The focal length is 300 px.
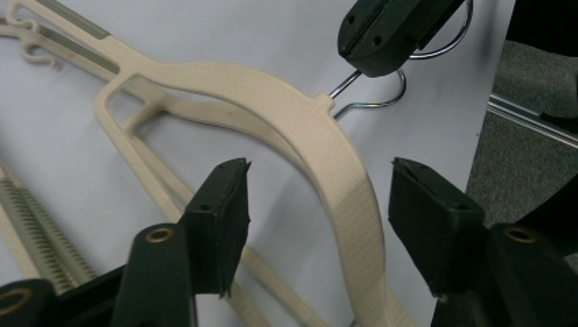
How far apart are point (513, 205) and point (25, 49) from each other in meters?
0.968

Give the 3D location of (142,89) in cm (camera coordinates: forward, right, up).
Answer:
(16.2, -8.0, 4.1)

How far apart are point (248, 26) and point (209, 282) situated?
0.174 meters

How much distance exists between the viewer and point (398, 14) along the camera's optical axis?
0.307 feet

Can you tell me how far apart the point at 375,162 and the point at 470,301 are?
0.306 feet

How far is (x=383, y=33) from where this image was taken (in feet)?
0.316

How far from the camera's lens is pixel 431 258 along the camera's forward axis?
0.252 ft

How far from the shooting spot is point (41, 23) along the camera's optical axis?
0.603ft

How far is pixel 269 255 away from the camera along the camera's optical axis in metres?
0.130

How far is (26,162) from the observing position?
5.59 inches

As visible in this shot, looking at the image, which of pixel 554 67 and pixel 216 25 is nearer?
pixel 216 25

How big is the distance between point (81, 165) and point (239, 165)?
10.0 cm

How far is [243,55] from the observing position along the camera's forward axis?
0.605 ft

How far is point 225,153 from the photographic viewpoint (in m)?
0.152

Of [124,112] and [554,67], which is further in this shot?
[554,67]

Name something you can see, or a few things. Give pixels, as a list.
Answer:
- wire hook [371, 105]

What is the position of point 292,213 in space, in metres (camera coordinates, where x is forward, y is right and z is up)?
(0.140, 0.002, -0.024)

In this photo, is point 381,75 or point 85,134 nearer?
point 381,75
